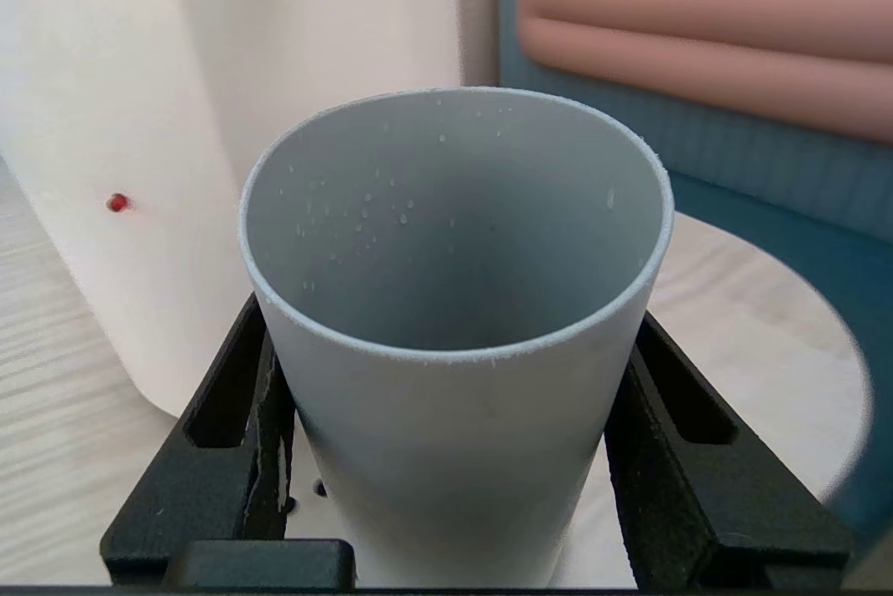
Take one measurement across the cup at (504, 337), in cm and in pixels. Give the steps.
Physical span ≈ 5.2 cm
Edge pixels: (271, 337), (634, 337)
Span in the image = 634 - 271 = 363 px
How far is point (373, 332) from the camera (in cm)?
14.2
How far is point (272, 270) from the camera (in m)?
0.099
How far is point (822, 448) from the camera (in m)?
0.231
